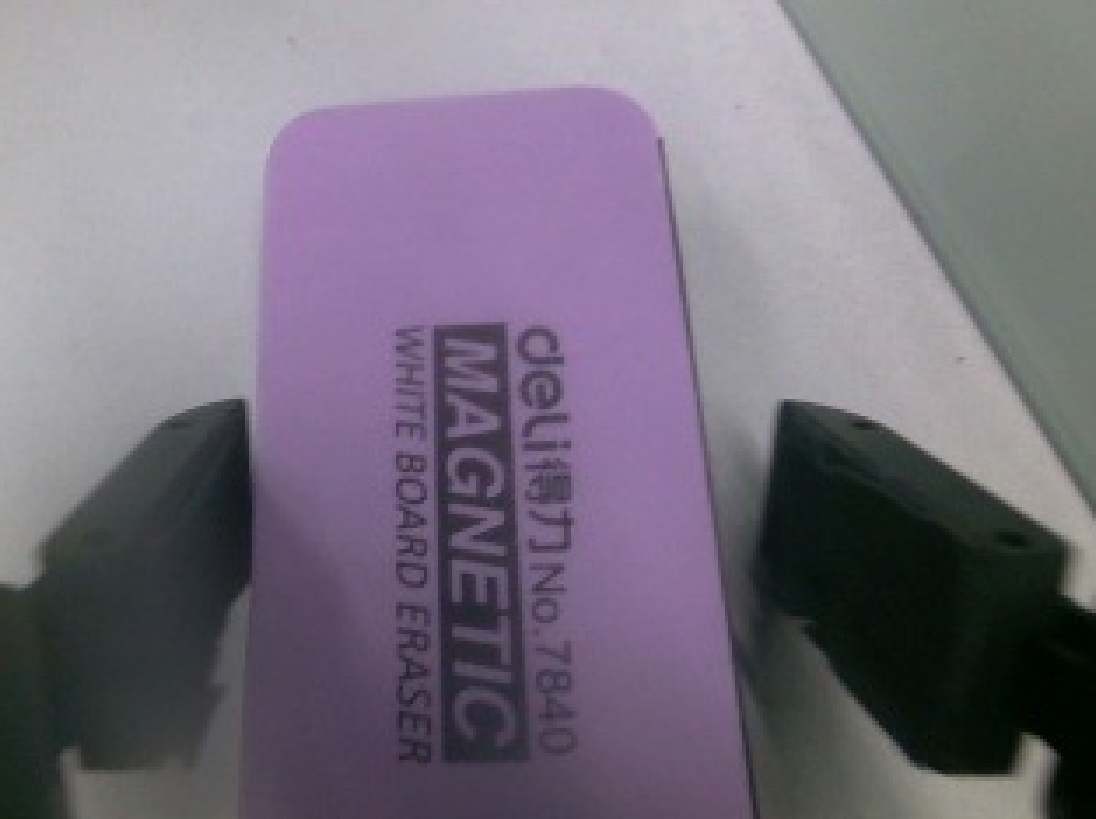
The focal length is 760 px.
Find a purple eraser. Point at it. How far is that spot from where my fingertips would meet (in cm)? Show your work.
Where the fingertips would meet: pixel (500, 442), depth ≈ 11.2 cm
Purple eraser: pixel (488, 673), depth ≈ 6.8 cm
Forward = object depth − fingertip depth = 6.8 − 11.2 = -4.4 cm
Right of the fingertips ≈ -0.5 cm
Down from the fingertips ≈ 1.8 cm
Straight-line distance = √(forward² + right² + down²) = √((-4.4)² + (-0.5)² + 1.8²) = 4.8 cm
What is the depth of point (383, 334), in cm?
7.8
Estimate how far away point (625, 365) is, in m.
0.074
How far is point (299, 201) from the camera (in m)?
0.084
